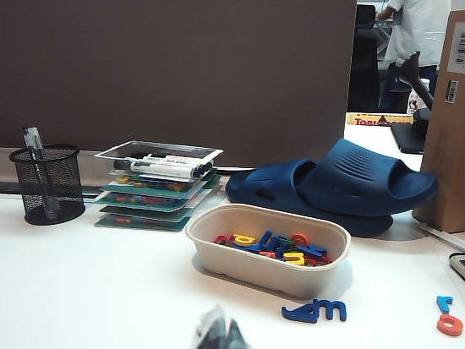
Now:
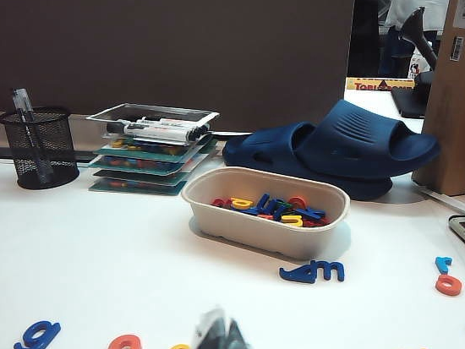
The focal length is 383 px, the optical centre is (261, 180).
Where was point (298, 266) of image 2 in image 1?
[301, 305]
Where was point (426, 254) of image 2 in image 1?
[427, 293]
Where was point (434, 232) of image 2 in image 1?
[435, 270]
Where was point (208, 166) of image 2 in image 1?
[211, 202]
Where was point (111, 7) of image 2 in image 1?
[121, 50]
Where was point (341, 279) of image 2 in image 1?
[343, 319]
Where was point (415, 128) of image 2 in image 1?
[414, 166]
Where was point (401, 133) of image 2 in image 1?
[400, 171]
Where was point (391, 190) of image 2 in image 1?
[391, 227]
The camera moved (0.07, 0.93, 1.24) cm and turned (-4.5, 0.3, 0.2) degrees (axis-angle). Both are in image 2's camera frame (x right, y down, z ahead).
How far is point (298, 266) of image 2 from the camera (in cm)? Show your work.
In image 1: (301, 305)
Lens distortion: small
Corrected for the turn = (301, 305) rotated by (4.5, -0.3, -0.2) degrees = (298, 272)
Parallax in y = 272 - 266 = 6 px, too small to triangulate
Estimated depth ≈ 39.5 cm
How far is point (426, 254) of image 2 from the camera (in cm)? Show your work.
In image 1: (427, 293)
Lens distortion: small
Corrected for the turn = (427, 293) rotated by (4.5, -0.3, -0.2) degrees = (422, 260)
Parallax in y = 260 - 254 = 6 px, too small to triangulate
Estimated depth ≈ 41.8 cm
